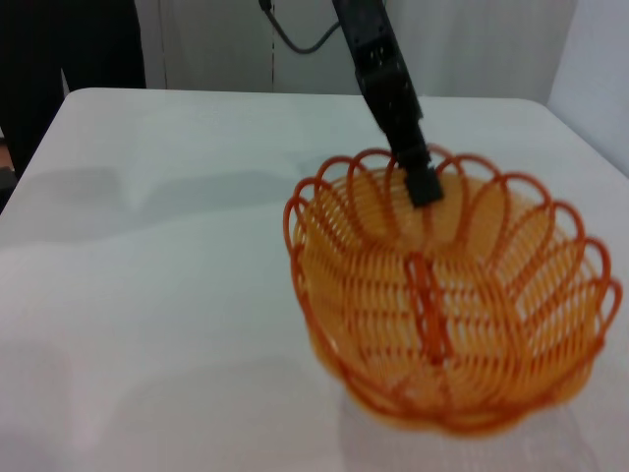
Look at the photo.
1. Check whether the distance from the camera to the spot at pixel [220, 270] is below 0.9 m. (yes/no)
yes
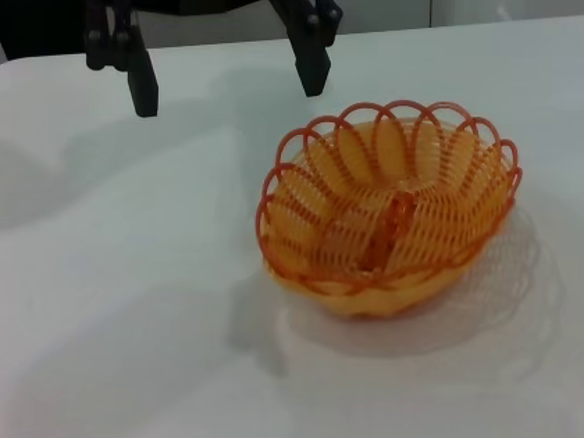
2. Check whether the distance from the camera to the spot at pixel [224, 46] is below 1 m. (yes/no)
yes
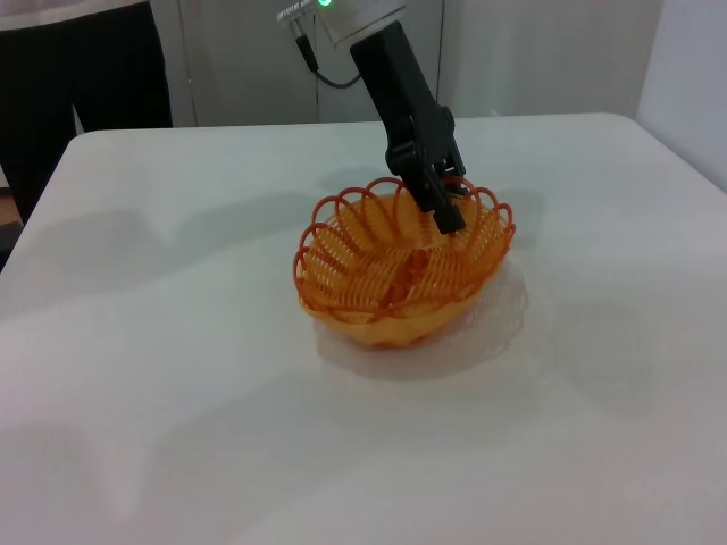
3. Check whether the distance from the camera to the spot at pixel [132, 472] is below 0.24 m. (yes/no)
no
